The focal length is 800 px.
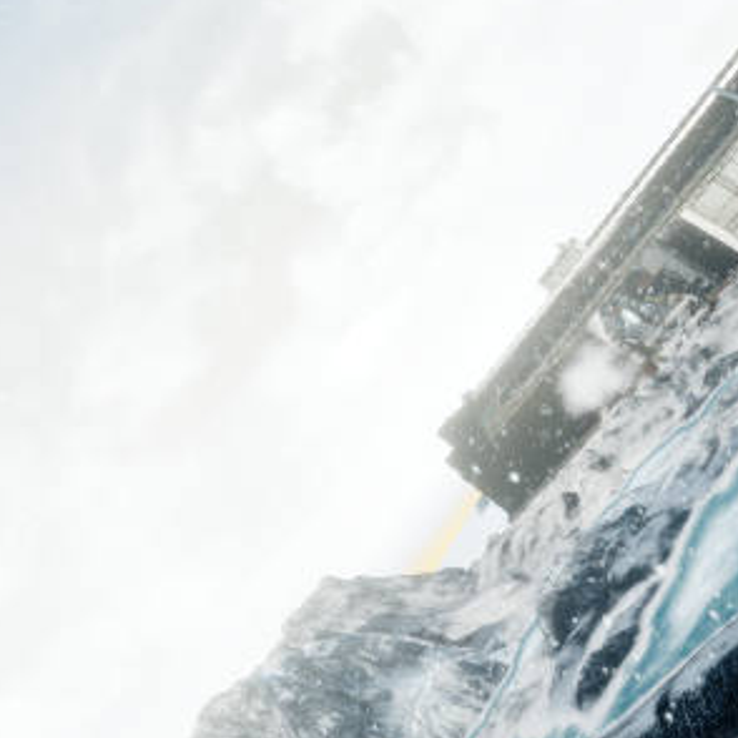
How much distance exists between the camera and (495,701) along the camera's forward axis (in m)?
23.0

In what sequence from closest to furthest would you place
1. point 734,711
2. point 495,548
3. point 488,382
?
point 734,711 → point 495,548 → point 488,382

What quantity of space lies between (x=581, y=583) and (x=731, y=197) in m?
17.5

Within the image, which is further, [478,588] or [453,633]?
[478,588]

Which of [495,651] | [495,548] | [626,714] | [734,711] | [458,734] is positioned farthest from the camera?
[495,548]

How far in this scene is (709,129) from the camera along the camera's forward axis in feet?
109

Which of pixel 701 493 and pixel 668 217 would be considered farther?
pixel 668 217

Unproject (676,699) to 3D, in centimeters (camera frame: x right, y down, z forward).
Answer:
(434, 483, 1281)

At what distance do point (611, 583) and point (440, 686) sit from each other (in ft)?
21.9

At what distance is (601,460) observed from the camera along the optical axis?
3010 centimetres

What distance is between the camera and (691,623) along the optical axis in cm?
1636

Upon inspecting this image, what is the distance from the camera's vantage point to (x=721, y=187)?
104ft

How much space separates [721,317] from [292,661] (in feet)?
62.8

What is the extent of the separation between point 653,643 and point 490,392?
22.5 m

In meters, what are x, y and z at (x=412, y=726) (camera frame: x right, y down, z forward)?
(1.14, 10.85, 25.03)

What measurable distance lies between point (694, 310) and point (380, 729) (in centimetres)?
1895

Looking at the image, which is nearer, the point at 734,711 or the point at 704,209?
the point at 734,711

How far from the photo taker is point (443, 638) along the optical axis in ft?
98.1

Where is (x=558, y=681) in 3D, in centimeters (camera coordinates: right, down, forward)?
(400, 692, 1889)

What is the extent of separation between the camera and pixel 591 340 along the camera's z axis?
34.2 m

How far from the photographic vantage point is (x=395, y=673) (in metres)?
28.1

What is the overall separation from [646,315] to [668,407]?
40.0ft

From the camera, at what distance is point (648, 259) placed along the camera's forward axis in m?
32.5
